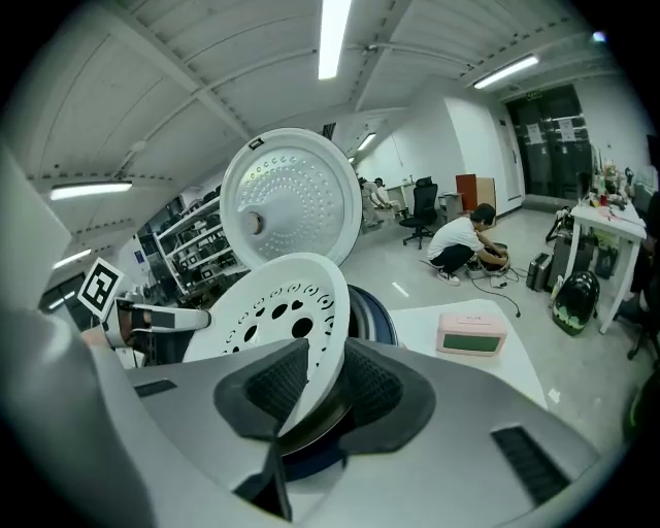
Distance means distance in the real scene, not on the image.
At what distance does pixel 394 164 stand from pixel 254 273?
4668mm

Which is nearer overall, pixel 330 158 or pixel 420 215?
pixel 330 158

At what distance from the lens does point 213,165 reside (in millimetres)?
2345

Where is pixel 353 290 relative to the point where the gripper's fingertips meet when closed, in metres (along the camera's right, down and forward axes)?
(0.042, -0.013, 0.103)

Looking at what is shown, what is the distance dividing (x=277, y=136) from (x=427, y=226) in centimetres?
286.3

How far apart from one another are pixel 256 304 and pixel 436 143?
3634 mm

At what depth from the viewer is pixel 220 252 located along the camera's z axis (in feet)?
8.072

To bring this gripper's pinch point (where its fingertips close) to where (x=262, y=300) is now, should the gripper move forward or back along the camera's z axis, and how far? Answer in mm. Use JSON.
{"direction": "forward", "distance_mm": 82}

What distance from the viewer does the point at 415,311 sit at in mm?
388

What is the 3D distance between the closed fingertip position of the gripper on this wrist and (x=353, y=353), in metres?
0.029

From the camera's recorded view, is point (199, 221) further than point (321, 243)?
Yes

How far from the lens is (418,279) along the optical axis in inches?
64.79

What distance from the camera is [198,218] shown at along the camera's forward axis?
96.66 inches

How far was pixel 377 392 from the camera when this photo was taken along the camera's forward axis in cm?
6.8

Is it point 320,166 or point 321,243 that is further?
point 321,243

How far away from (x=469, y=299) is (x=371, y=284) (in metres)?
1.121

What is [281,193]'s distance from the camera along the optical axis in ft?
0.796

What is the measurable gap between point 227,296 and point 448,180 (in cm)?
352.3

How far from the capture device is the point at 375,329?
0.465ft

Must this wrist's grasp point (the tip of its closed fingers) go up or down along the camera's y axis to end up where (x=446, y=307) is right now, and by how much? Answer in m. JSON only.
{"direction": "down", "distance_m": 0.070}

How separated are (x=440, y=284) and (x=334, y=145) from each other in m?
1.760

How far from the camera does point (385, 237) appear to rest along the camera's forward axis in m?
3.197

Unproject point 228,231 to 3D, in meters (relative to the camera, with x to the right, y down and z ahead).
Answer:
(-0.196, -0.059, 0.276)

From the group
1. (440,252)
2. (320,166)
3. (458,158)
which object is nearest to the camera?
(320,166)

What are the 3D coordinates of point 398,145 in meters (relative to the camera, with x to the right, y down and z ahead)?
(1.758, -2.853, 3.134)

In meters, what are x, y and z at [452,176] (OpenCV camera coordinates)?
(2.252, -1.525, 2.159)

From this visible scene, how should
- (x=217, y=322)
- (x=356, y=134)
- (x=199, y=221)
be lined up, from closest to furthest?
(x=217, y=322) → (x=199, y=221) → (x=356, y=134)
